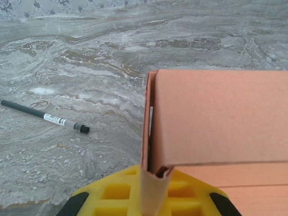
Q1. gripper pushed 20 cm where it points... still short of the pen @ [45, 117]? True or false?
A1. False

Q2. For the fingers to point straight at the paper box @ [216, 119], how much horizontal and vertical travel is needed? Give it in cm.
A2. Right 1.9 cm, up 4.7 cm

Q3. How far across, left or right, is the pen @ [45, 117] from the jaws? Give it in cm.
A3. Left 11.6 cm

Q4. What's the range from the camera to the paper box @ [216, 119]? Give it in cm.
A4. 5.1 cm

